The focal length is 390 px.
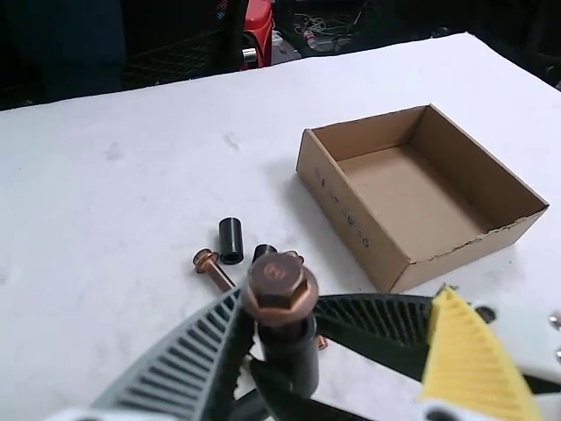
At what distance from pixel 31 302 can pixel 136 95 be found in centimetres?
29.2

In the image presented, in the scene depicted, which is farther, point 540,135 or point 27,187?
point 540,135

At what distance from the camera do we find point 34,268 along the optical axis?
331 mm

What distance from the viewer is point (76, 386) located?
0.272 m

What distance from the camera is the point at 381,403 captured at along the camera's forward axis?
28.9 centimetres

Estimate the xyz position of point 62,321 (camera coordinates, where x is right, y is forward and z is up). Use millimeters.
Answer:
(-167, 303, -83)

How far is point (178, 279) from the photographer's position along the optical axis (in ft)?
1.092

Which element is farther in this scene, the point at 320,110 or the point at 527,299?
the point at 320,110

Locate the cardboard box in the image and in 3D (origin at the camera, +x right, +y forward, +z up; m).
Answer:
(346, 215), at (0.060, 0.365, -0.002)

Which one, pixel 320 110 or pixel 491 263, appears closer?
pixel 491 263

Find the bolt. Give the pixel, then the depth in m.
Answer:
(278, 283), 0.121 m

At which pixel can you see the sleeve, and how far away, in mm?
[296,352], 130 mm

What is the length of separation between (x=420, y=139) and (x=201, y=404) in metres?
0.456

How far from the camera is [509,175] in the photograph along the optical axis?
0.391 m

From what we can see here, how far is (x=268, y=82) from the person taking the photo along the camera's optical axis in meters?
0.560

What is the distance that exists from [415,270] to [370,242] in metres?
0.043

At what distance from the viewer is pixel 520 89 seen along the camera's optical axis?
625 mm

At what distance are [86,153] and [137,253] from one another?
0.494 feet

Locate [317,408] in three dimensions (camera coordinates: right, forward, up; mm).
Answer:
(11, 118, -58)

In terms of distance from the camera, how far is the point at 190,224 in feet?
1.221
